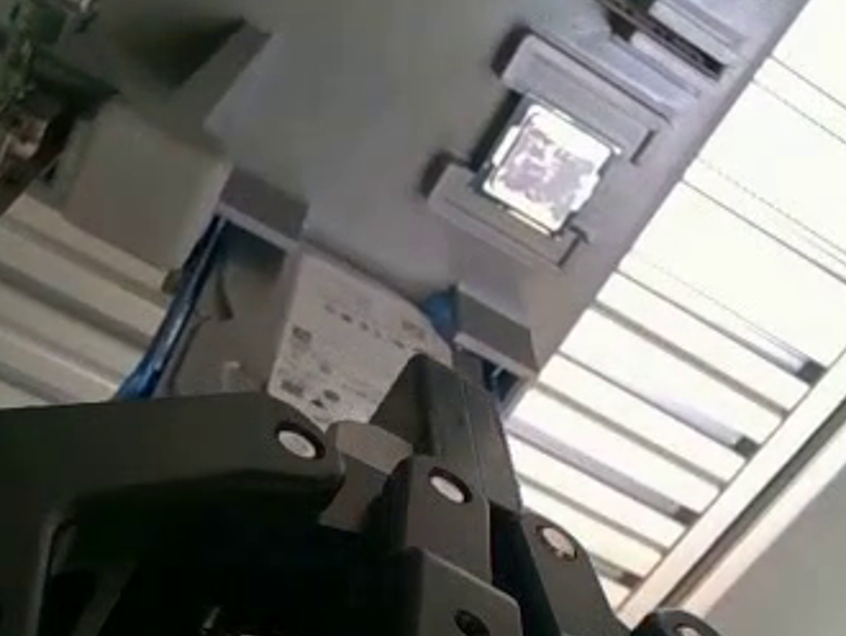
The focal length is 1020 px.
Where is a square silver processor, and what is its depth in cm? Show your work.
Pixel: (547, 162)
Edges: (515, 214), (573, 123)
Apparent size = √((573 − 515)² + (214 − 123)²) = 108 px
Physical size ≈ 3.5 cm
Depth = focal length × physical size / apparent size = 1020 × 3.5 / 108 = 33.1 cm
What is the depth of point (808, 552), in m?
1.383
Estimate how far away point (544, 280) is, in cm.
36.6
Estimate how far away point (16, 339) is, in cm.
39.0
